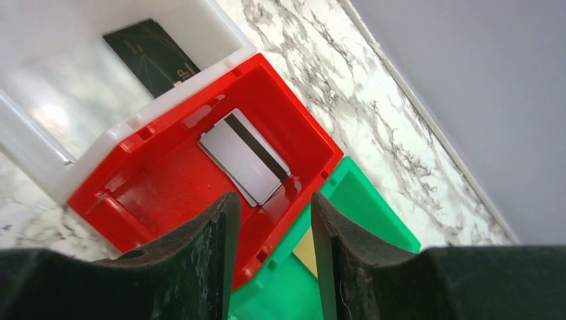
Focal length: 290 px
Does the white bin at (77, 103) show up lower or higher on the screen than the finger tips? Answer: Higher.
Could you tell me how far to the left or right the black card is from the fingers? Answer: Left by 5.1 in.
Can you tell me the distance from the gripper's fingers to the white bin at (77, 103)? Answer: Around 7.9 in.
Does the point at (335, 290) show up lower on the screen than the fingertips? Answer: Yes.
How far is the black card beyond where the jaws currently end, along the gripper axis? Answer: Around 7.2 in.
